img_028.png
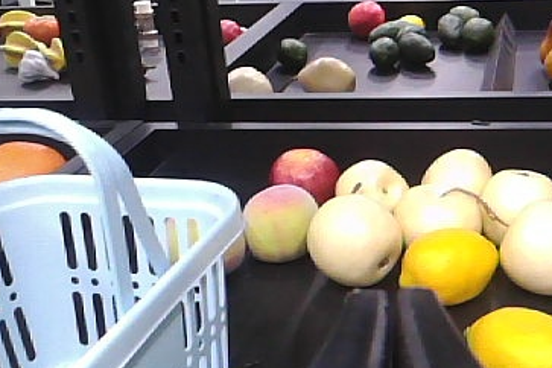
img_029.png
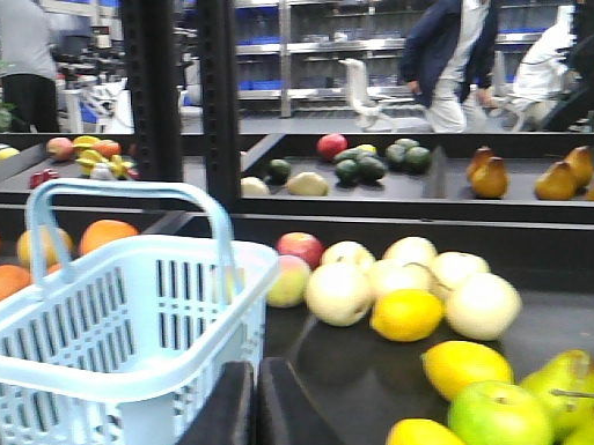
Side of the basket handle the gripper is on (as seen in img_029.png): right
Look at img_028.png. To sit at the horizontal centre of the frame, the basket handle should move right.
